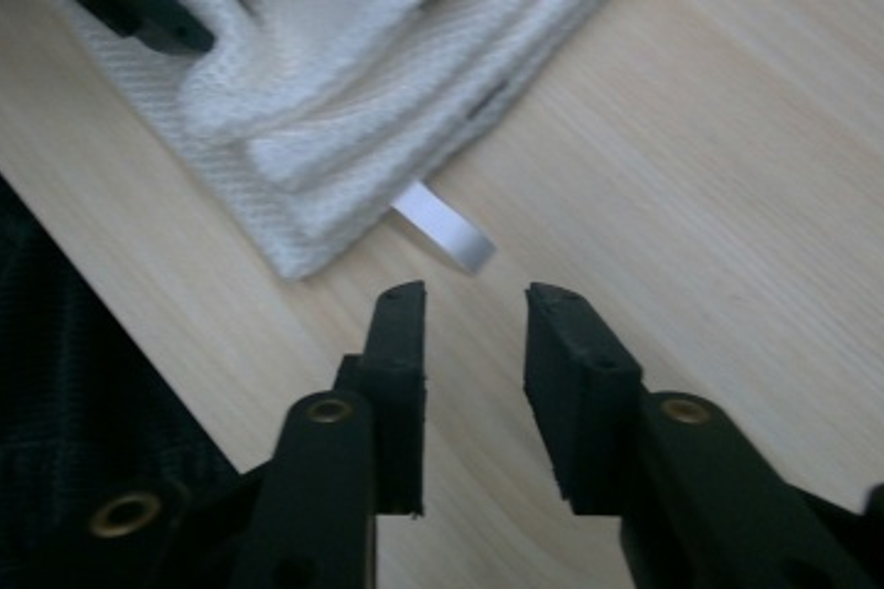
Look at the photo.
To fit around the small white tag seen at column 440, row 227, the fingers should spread 0.011 m.
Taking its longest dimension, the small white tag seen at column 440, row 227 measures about 0.031 m.
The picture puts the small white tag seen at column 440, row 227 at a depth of 0.152 m.
